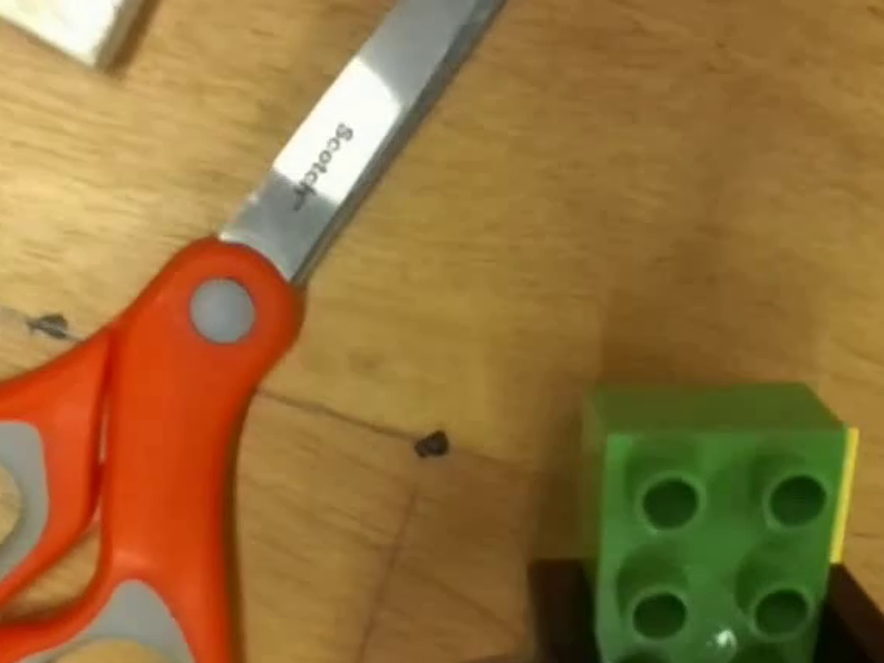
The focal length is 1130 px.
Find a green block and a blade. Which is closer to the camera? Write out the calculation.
Green block: pixel (713, 518), depth ≈ 15.0 cm
Blade: pixel (336, 155), depth ≈ 18.5 cm
Comparison: 15.0 < 18.5
Closer to the camera: green block
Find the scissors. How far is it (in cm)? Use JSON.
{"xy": [108, 430], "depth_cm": 19.1}
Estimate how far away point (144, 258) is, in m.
0.19
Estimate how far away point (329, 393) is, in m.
0.20
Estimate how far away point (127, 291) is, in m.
0.20
